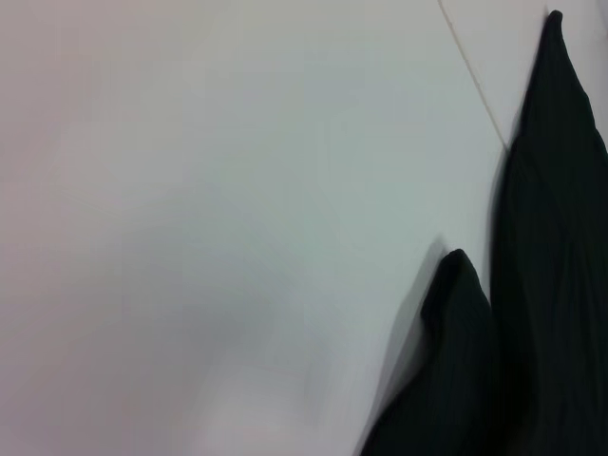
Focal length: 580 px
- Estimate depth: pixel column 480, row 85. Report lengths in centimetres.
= 39.1
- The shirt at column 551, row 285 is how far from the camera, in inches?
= 16.4
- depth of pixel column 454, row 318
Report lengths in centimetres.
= 27.9
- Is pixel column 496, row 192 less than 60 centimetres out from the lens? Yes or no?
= yes
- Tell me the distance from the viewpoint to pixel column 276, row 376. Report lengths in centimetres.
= 18.9
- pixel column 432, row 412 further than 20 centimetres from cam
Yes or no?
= yes
